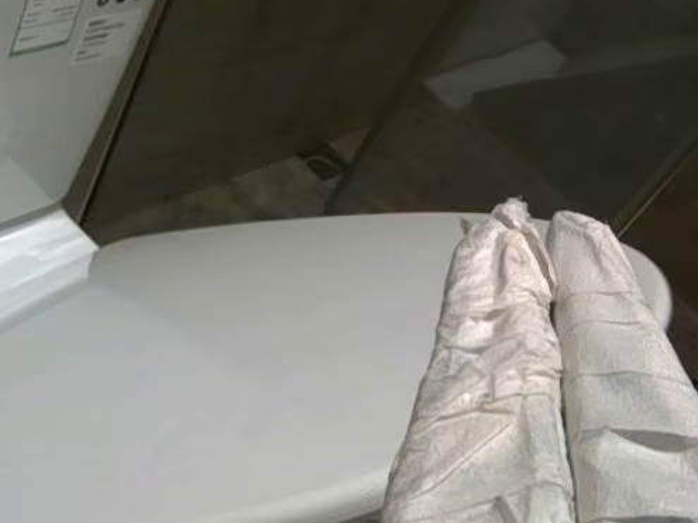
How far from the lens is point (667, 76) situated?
1513mm

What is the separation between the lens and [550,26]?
4.148ft

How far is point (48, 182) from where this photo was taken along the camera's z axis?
695 mm

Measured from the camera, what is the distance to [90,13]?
59.1 cm

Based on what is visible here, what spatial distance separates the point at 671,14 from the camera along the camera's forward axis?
147.5 centimetres

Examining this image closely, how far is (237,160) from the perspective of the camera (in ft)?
4.513

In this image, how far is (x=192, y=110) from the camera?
1.194m

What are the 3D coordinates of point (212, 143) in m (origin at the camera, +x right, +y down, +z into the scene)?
(-0.181, -0.162, 1.290)

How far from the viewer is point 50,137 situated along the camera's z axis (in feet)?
2.155

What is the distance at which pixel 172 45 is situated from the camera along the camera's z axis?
1.059 meters

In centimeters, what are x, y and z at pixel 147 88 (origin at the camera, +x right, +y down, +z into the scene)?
(-22.3, -19.7, 107.9)

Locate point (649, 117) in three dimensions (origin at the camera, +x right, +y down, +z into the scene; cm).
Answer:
(52.1, -24.9, 154.4)
